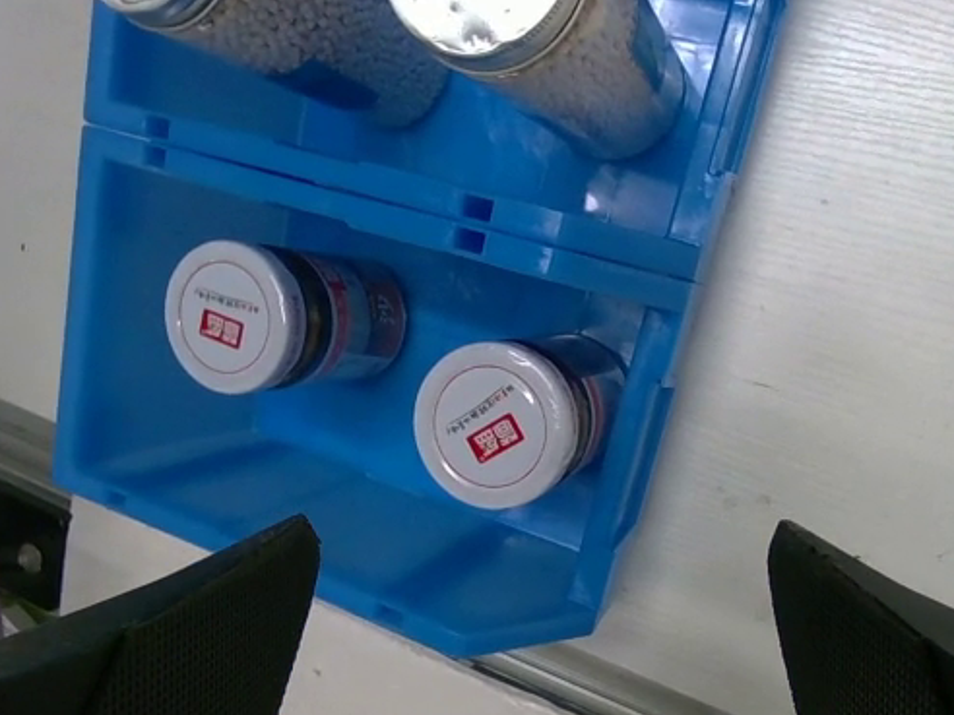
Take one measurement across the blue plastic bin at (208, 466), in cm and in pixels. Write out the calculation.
True size ≈ 24.7 cm
Edges: (69, 335), (644, 488)
Size in pixels = √((644 - 69)² + (488 - 335)²) = 595 px
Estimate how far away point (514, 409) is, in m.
0.270
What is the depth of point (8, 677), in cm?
7.2
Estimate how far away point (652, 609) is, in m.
0.371
